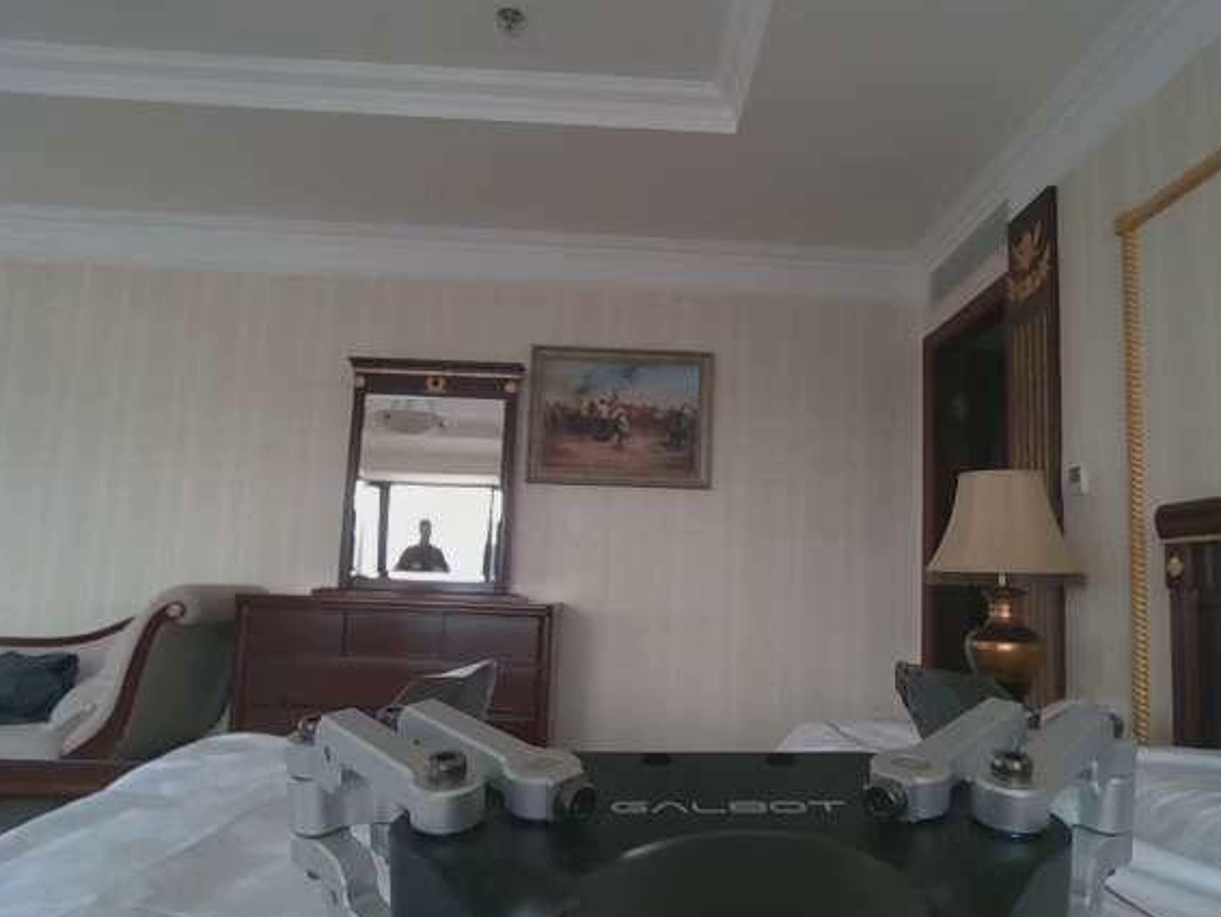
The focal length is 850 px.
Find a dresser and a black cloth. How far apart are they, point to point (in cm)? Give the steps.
Dresser: at (328, 650), depth ≈ 307.0 cm
Black cloth: at (22, 689), depth ≈ 291.9 cm
Offset in the image plane ≈ 101.9 cm
Depth offset = 307.0 - 291.9 = 15.1 cm
Distance = √(offset in the image plane² + depth offset²) = √(101.9² + 15.1²) = 103.0 cm
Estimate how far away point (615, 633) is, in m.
3.589
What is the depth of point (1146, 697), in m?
2.083
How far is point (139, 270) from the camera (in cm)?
366.6
